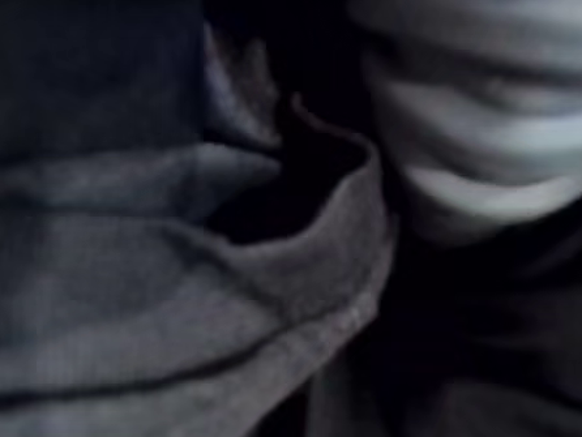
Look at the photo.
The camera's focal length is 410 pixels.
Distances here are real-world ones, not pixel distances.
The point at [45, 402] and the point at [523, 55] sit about 66 millimetres from each other.
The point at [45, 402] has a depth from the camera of 48 millimetres.
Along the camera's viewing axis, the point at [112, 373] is 46 millimetres out.
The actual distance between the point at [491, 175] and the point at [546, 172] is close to 6 millimetres.
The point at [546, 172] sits 53 millimetres from the camera.
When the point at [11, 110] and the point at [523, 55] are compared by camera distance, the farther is the point at [11, 110].
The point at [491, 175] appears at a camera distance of 56 millimetres.
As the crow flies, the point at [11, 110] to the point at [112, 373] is 55 millimetres.
